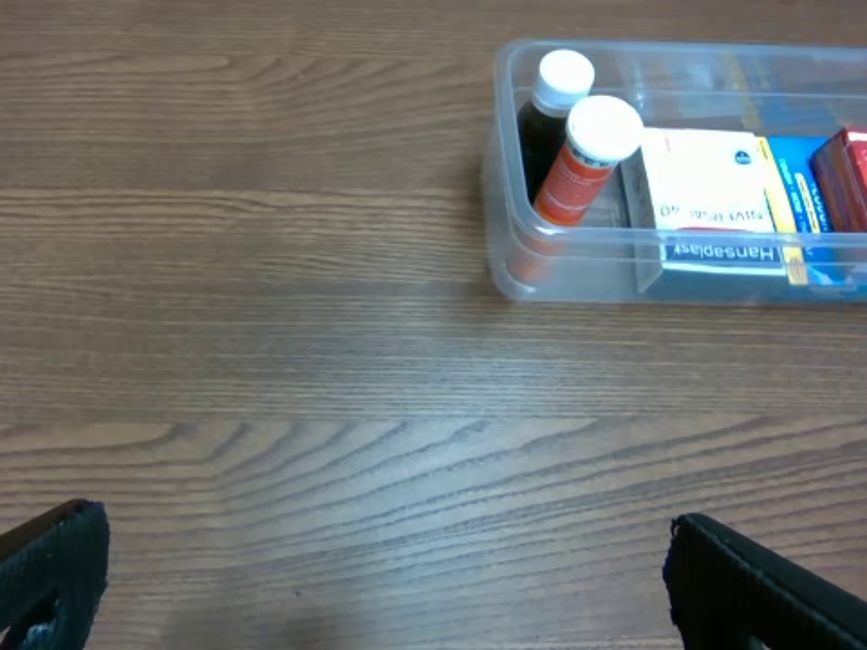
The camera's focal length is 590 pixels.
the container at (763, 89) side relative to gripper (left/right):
right
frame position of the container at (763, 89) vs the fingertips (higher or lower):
higher
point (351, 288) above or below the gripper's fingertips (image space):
above
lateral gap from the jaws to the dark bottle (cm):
right by 9.4
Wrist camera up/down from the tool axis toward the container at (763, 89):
up
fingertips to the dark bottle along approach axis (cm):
26.0
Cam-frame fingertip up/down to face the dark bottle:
up
